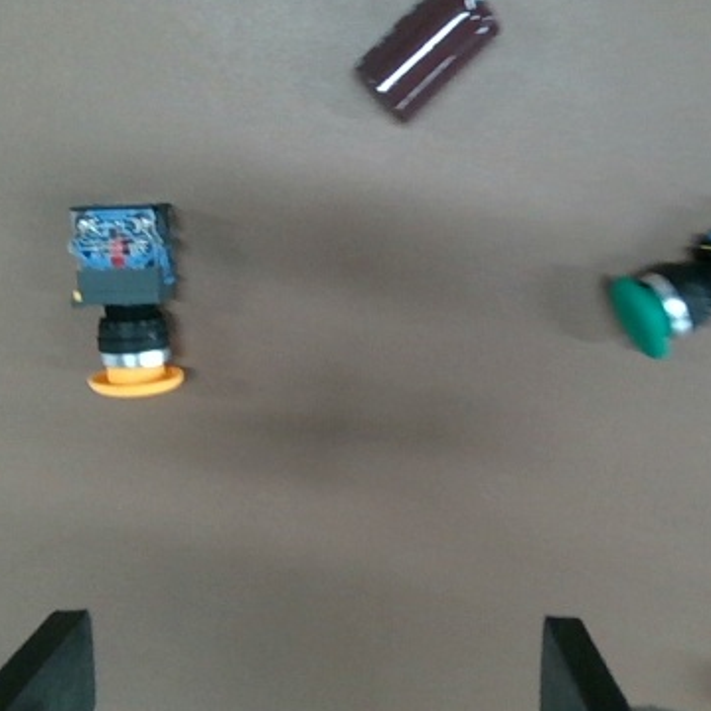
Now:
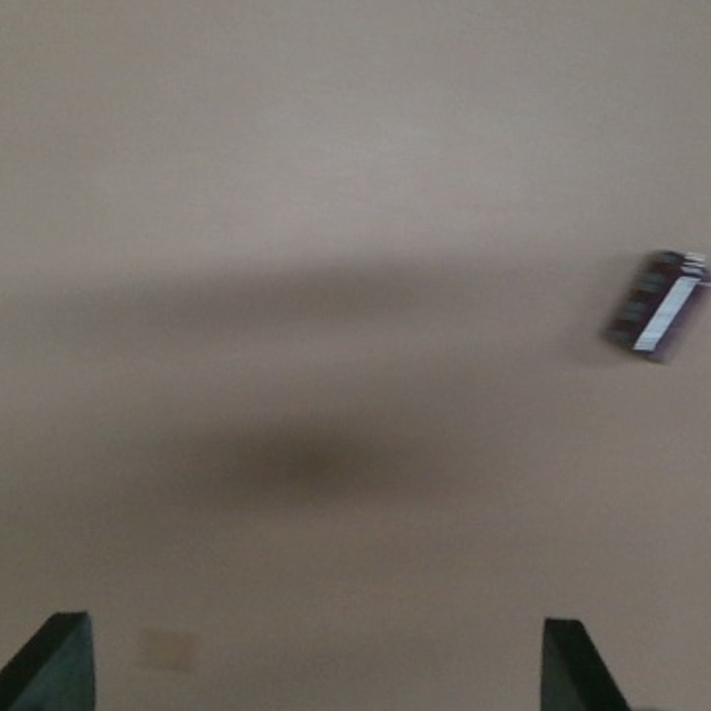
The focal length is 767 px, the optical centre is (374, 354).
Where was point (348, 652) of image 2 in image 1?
out of view
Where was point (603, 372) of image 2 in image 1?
[338, 115]
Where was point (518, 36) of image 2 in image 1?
out of view
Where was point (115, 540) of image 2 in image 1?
out of view
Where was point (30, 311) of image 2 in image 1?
out of view
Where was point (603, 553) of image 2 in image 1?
[290, 348]
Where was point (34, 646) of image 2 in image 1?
on the gripper
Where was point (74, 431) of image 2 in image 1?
out of view
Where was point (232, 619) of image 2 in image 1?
out of view
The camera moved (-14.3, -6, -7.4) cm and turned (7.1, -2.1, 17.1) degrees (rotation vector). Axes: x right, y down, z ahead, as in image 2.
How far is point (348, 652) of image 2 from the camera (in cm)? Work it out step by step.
In image 1: out of view, so can't triangulate
Depth by eye ≈ 42.0 cm
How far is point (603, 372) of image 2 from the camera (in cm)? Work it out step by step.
In image 1: (338, 115)
Lens distortion: small
Corrected for the turn = (338, 115) rotated by (-7.1, 2.1, -17.1) degrees = (314, 231)
Disparity in x = 314 − 603 = -289 px
Pixels from centre = 314 − 374 = -60 px
Depth = (focal length × move right − pixels from centre × move ahead) / disparity = (767 × (-14.3) − (-60) × (-7.4)) / (-289) = (-10968.1 − 444) / (-289) = -11412.1 / (-289) = 39.5 cm
